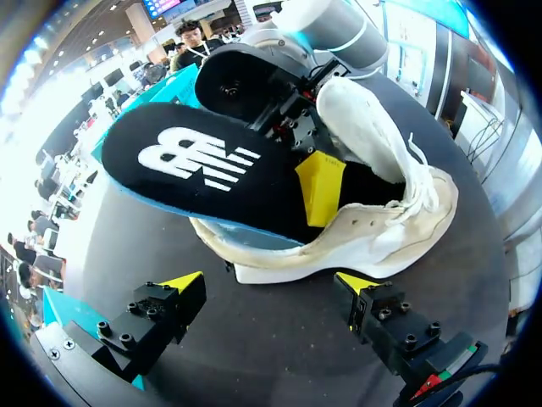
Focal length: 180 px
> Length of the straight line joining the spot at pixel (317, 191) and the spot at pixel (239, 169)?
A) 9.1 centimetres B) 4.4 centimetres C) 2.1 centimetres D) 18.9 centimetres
B)
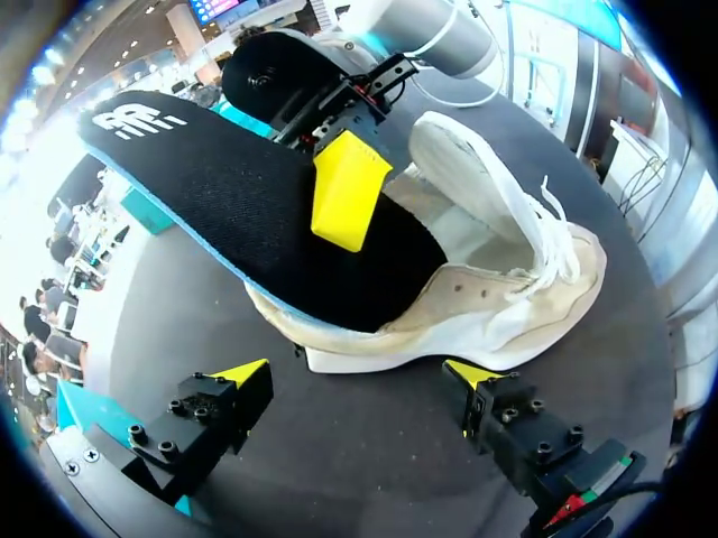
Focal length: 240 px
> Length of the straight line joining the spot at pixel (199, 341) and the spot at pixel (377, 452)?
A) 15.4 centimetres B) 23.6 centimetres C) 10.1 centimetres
B)
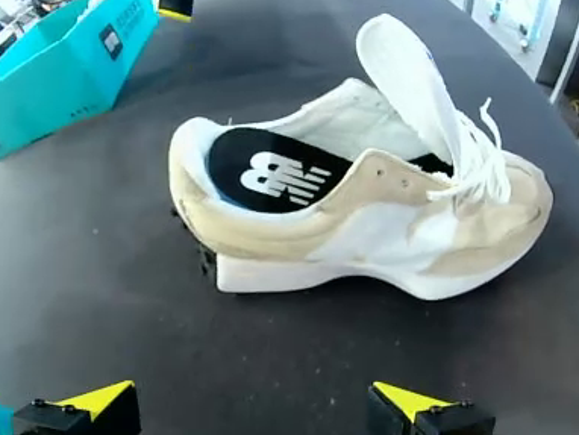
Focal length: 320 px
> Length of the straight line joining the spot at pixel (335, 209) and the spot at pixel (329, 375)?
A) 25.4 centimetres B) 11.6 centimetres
B)
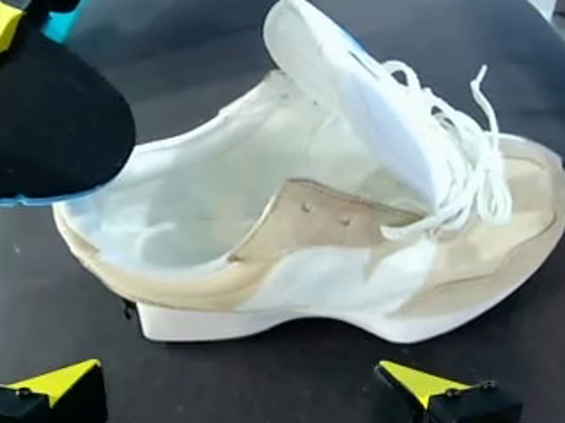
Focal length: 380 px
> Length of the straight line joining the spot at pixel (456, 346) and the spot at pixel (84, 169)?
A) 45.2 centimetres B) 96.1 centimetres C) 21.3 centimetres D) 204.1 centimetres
C)
